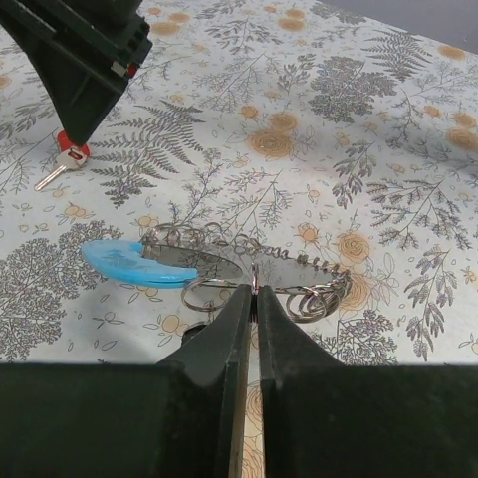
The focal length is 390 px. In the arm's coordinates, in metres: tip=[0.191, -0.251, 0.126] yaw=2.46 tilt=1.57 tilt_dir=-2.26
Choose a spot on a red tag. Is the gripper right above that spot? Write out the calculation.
Red tag: at (64, 141)
Going straight down, the gripper lands at: (235, 394)
Offset right in the picture ≈ -0.160 m
Offset up in the picture ≈ 0.207 m
Picture right, in the arm's axes = (cos(yaw), sin(yaw)) = (cos(2.46), sin(2.46)) = (-0.777, 0.630)
Picture up, in the arm's axes = (-sin(yaw), cos(yaw)) = (-0.630, -0.777)
Move = offset right × picture right + offset up × picture up = -0.160 × (-0.777, 0.630) + 0.207 × (-0.630, -0.777) = (-0.006, -0.262) m
Target = tip + move = (0.191, -0.251) + (-0.006, -0.262) = (0.185, -0.513) m
Length of the move = √((-0.006)² + (-0.262)²) = 0.262 m
Lined up (within 0.02 m)? 0.262 ≥ 0.02, so no
